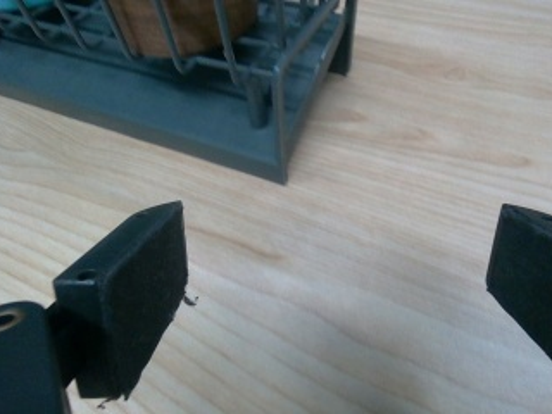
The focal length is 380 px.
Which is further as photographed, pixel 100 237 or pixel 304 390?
pixel 100 237

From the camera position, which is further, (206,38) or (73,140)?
(73,140)

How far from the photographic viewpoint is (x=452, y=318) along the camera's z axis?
133 millimetres

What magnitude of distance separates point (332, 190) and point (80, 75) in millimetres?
155

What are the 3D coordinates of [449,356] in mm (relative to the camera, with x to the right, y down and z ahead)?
(60, 52, 126)

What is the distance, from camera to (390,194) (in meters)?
0.169

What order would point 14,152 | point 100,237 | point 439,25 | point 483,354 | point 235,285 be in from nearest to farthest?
point 483,354 → point 235,285 → point 100,237 → point 14,152 → point 439,25

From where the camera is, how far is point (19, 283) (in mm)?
160

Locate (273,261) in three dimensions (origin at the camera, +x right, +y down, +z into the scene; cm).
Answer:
(-0.1, 2.2, 15.5)

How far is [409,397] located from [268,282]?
0.064m

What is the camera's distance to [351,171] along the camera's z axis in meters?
0.179

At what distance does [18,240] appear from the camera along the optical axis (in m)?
0.174

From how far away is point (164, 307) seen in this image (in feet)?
0.268

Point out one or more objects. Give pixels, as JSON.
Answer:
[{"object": "wire rack", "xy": [195, 95]}]

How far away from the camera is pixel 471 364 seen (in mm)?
123

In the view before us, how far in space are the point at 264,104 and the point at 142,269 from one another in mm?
114

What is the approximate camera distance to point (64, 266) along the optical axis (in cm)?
16.3
